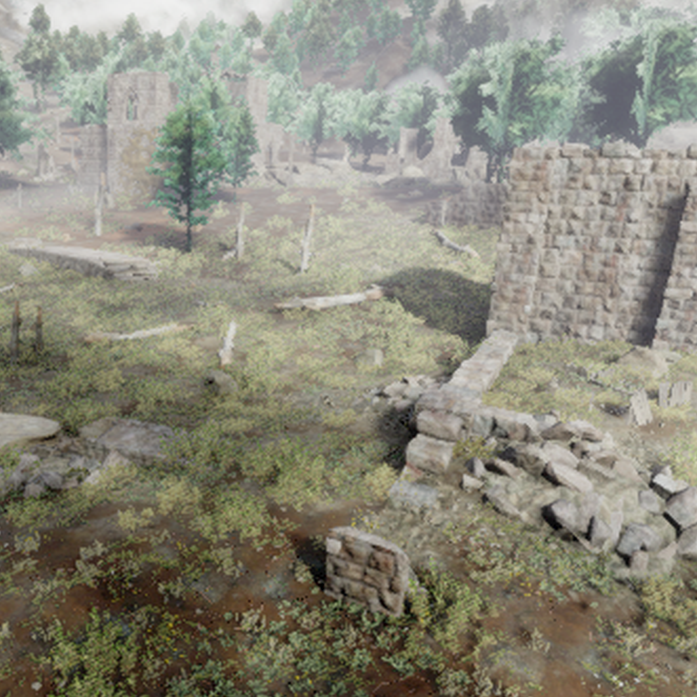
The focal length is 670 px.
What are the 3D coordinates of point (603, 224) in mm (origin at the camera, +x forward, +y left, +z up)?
(23333, -7830, 3870)

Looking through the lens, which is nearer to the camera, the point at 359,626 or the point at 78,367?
the point at 359,626

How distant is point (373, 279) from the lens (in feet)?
106

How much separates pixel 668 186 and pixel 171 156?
94.8ft

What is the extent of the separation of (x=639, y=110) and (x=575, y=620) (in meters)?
44.2

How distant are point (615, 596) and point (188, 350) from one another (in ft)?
53.1

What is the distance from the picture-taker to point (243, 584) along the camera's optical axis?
11083 millimetres

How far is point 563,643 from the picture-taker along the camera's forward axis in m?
10.8

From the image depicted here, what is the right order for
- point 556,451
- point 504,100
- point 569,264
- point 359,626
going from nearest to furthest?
point 359,626, point 556,451, point 569,264, point 504,100

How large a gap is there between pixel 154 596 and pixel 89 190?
65833 millimetres

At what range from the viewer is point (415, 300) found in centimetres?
2975

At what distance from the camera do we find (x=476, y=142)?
172 feet

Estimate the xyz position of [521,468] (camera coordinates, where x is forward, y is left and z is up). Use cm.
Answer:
(1434, -338, -247)

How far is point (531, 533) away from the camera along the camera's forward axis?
12975 millimetres

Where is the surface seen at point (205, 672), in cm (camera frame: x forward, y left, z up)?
(928, 208, -469)

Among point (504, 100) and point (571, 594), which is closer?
point (571, 594)

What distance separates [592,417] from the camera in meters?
17.6

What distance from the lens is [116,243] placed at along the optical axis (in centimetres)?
4736

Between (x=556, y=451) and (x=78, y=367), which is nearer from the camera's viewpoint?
(x=556, y=451)

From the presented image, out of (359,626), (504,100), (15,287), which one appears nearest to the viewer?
(359,626)

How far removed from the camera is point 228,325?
26.0 metres

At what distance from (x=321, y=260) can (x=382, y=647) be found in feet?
104

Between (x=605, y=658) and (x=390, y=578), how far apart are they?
3.35 metres
